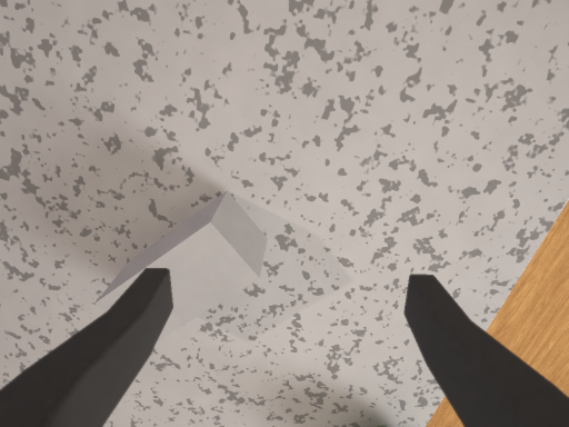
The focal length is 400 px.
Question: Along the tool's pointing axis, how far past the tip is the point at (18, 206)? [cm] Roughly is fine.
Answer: Approx. 16 cm.

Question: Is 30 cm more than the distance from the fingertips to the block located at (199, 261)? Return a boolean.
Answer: True

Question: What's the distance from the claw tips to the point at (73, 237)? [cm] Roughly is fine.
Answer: Approx. 23 cm.

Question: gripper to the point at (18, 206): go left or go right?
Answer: Left.

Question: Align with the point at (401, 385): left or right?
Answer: Right.

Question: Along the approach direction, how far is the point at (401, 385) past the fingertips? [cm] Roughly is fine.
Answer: Approx. 16 cm.

